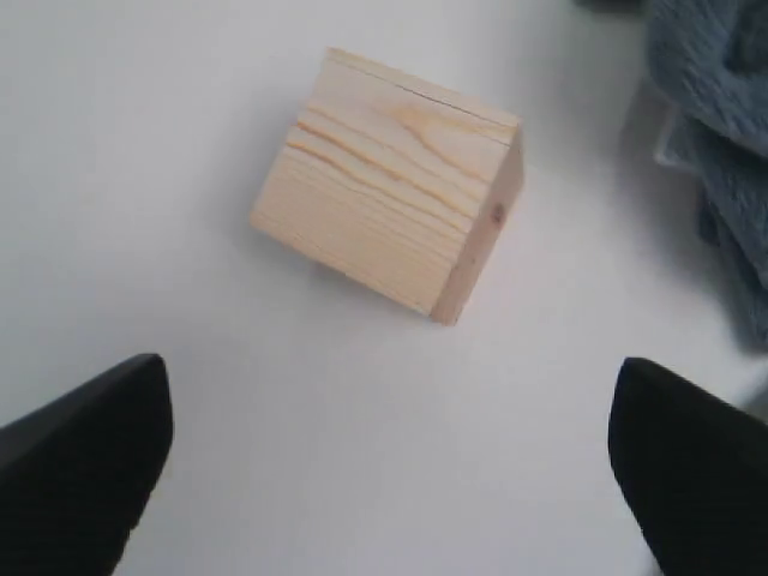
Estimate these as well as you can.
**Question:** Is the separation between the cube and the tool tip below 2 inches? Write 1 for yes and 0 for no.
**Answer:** 0

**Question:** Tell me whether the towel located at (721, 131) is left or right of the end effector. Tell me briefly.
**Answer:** Right, as far as I can tell.

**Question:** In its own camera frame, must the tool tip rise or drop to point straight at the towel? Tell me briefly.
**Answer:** Move up in the image.

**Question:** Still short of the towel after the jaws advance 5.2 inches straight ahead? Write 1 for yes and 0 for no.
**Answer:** 0

